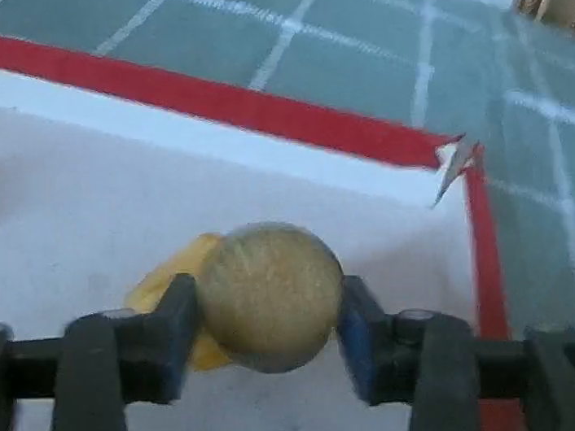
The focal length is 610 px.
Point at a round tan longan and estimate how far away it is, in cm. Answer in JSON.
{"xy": [270, 306], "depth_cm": 12.2}
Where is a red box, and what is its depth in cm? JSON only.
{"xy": [155, 76], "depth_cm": 26.1}
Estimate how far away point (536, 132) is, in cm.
35.0
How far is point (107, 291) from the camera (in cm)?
19.9
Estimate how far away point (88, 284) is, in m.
0.200
